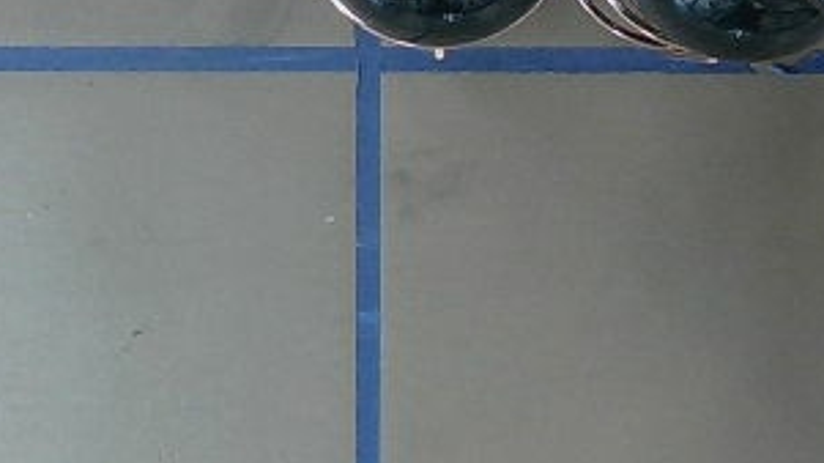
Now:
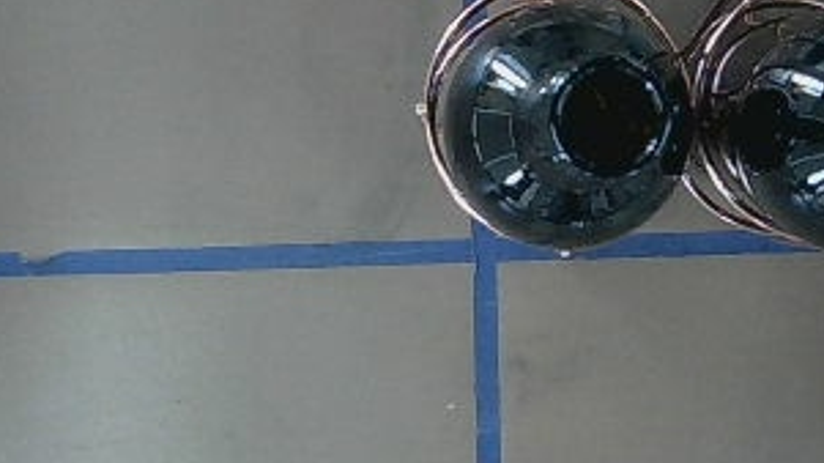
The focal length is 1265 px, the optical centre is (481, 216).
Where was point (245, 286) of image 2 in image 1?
[114, 89]
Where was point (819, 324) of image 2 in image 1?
[708, 147]
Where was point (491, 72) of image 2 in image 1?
out of view
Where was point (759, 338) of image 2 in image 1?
[646, 159]
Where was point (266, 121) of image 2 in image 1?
out of view
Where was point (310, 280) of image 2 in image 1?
[184, 85]
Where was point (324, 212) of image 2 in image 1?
[199, 13]
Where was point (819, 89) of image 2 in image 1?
out of view
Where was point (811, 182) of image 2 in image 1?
out of view
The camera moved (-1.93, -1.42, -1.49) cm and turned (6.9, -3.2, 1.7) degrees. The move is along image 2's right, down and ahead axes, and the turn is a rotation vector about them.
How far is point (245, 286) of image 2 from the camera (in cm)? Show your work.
Same point in image 1: (114, 89)
Lens distortion: small
With the camera's turn undone = (114, 89) rotated by (-6.9, 3.2, -1.7) degrees = (190, 252)
Disparity in x = 190 - 245 = -55 px
Pixels from centre = 190 - 481 = -291 px
Depth = (focal length * move right - pixels from centre * move ahead) / disparity = (1265 * (-1.93) - (-291) * (-1.49)) / (-55) = (-2441.45 - 433.59) / (-55) = -2875.04 / (-55) = 52.3 cm
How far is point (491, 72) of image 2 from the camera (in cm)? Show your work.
Same point in image 1: out of view, so can't triangulate
Depth by eye ~ 34.5 cm
